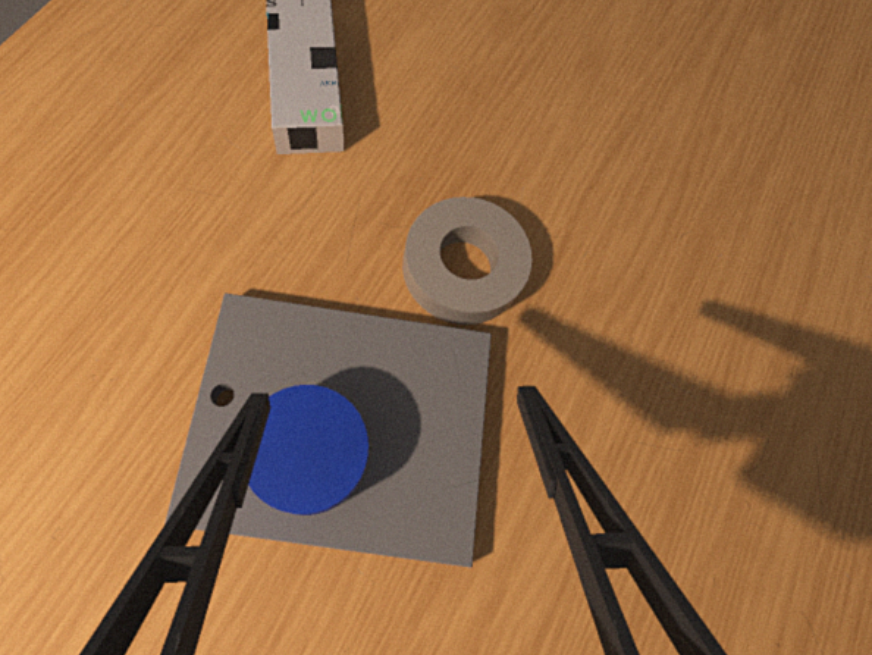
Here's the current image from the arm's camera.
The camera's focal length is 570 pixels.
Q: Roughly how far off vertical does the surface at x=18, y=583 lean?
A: 90 deg.
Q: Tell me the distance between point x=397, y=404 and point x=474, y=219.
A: 4.4 in.
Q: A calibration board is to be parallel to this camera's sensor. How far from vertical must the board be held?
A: 69 deg.
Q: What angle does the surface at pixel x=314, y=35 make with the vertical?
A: 90 deg.
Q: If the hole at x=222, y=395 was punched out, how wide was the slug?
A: 0.4 in.
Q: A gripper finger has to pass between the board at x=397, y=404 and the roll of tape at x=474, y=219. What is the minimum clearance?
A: 0.3 in.
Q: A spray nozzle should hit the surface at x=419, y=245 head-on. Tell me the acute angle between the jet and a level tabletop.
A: 90 deg.
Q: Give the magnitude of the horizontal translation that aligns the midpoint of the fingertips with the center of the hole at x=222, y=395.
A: 3.1 in.
